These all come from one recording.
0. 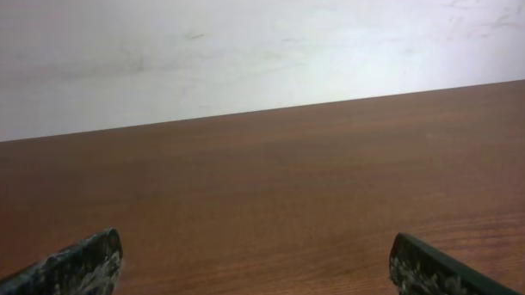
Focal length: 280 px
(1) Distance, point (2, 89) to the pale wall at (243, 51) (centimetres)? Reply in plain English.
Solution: Roughly 48.3 cm.
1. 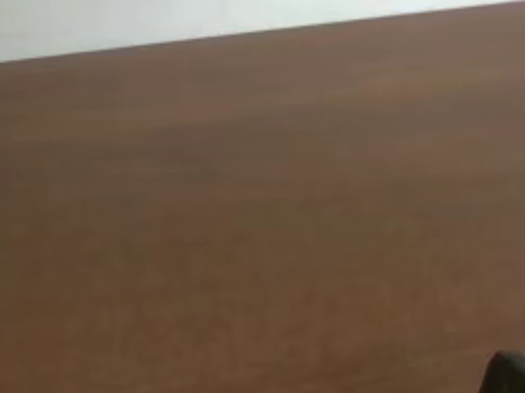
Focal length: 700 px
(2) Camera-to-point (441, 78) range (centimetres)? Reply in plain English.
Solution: It's 55.5 cm away.
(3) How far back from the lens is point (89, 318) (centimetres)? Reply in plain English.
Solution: It's roughly 34.3 cm from the lens.
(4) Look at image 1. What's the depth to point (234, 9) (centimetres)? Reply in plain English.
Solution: The camera is 61.9 cm from point (234, 9).
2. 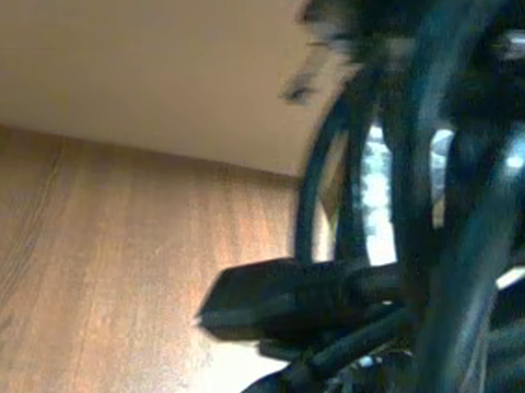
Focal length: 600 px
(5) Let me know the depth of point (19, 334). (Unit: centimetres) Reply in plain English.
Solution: 56.8 cm, roughly.
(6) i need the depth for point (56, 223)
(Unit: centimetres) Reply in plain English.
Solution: Maybe 71.7 cm.
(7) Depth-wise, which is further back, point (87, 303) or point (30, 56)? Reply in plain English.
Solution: Farther: point (30, 56)
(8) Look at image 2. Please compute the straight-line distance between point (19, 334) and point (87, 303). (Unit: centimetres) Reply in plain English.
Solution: Around 8.3 cm, point to point.
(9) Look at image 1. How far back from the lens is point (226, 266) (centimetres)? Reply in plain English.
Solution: I'd say 37.6 cm.
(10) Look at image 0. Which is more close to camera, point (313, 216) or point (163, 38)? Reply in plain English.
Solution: Point (313, 216) is nearer the lens.
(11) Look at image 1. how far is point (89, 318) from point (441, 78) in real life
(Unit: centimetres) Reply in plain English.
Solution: Straight line: 34.0 cm.
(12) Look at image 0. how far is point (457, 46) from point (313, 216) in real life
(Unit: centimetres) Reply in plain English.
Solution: Close to 55.4 cm.
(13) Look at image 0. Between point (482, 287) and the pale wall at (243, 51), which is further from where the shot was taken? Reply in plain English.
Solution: It's the pale wall at (243, 51).
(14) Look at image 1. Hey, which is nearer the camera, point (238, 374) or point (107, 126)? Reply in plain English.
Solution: The nearer one is point (238, 374).
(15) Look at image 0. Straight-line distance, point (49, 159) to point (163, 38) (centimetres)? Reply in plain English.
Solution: That's roughly 31.2 cm.
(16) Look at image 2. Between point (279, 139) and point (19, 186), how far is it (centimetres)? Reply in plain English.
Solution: Roughly 38.8 cm in a straight line.
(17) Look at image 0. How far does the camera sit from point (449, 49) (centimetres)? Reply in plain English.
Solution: Somewhere near 61.5 cm.
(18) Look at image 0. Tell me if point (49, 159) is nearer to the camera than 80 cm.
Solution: yes
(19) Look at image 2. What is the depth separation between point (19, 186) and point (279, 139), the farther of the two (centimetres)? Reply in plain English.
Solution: Depth difference is 16.9 cm.
